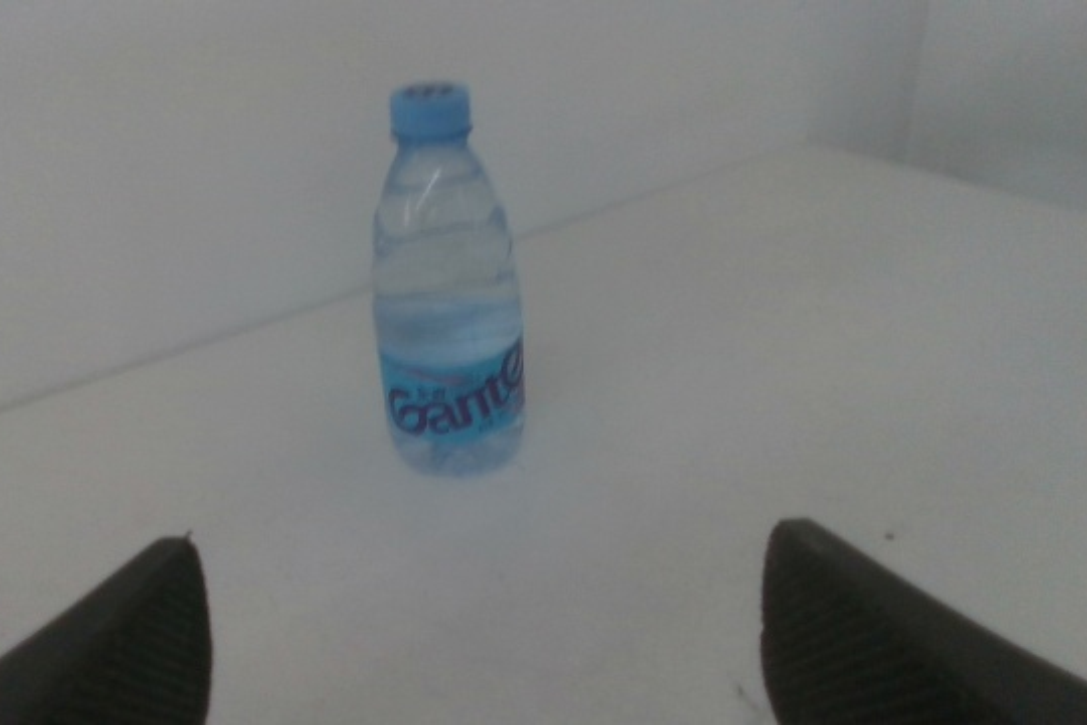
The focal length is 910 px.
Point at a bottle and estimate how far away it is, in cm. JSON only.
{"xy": [445, 288], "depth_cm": 36.2}
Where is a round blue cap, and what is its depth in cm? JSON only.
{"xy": [427, 103], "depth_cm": 33.5}
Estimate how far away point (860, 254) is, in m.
0.595
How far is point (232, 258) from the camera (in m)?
0.549
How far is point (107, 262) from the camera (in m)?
0.509
